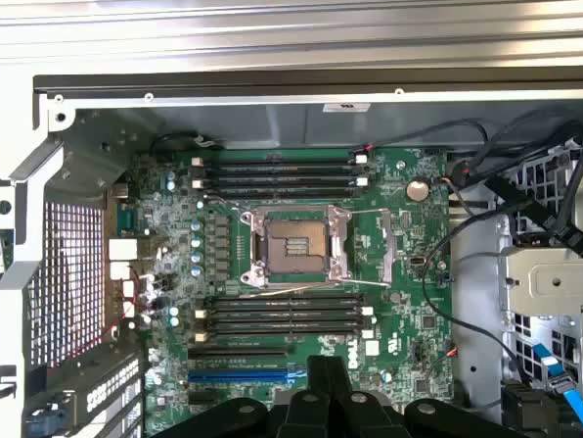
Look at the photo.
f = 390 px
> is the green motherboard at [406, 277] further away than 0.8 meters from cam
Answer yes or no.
no
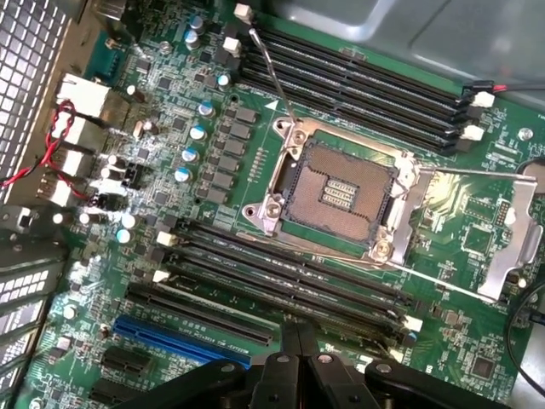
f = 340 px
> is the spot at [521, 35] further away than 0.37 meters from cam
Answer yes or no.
no
